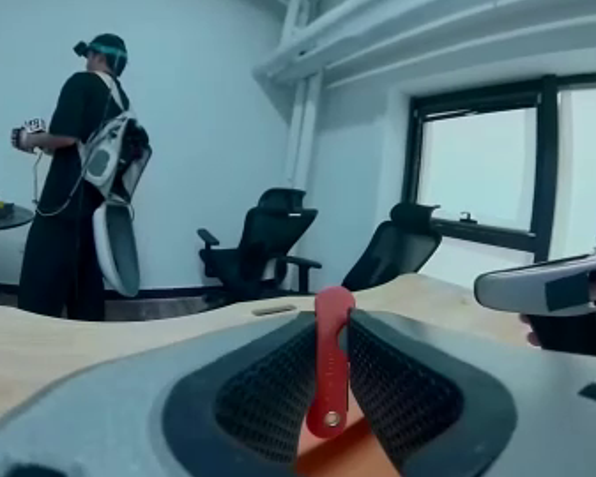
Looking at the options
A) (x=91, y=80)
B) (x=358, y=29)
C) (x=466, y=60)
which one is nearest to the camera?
(x=91, y=80)

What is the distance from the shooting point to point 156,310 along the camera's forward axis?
6.102 feet

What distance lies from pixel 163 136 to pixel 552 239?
250.2 cm

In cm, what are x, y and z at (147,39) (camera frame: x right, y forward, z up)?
(-116.7, 151.2, 140.9)

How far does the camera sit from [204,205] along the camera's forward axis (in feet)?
6.80

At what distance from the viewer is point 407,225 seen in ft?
4.57

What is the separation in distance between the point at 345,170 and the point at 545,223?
129.6cm

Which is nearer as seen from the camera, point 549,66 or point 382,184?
point 549,66

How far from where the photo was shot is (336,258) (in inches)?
76.70

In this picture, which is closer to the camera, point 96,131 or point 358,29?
point 96,131

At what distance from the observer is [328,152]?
2014 millimetres

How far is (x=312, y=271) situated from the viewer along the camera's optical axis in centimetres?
219.8

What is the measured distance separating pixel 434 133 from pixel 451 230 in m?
0.68

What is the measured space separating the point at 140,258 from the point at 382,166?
6.027ft

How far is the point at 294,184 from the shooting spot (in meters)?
2.00

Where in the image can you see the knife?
(326, 361)

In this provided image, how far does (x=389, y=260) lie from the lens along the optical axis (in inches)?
53.71

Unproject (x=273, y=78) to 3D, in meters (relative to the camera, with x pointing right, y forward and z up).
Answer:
(-0.247, 2.121, 1.424)
